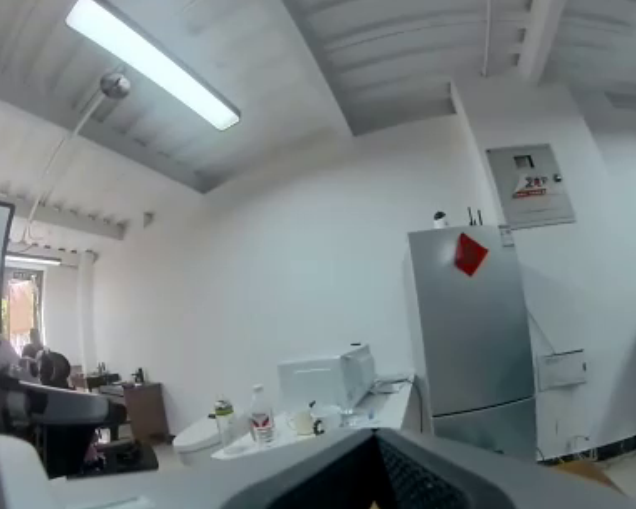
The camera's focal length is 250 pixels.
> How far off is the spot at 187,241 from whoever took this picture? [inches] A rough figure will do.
104in.
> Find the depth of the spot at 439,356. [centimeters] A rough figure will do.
92cm.
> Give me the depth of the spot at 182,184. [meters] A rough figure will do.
2.52m.
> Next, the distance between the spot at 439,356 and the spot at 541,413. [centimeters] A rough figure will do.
88cm.
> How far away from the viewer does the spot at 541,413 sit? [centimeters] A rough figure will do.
89cm.
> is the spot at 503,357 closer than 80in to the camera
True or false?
True.
